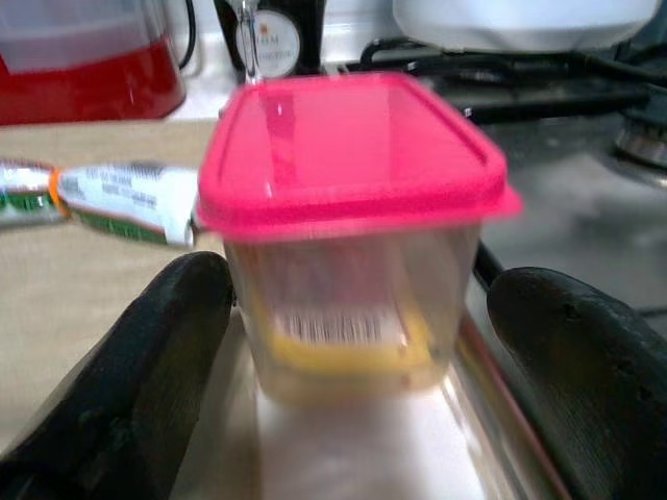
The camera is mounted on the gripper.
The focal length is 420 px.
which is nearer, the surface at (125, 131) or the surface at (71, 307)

the surface at (71, 307)

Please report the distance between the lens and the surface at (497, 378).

about 10.7 centimeters

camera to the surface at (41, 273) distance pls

about 16.2 centimeters

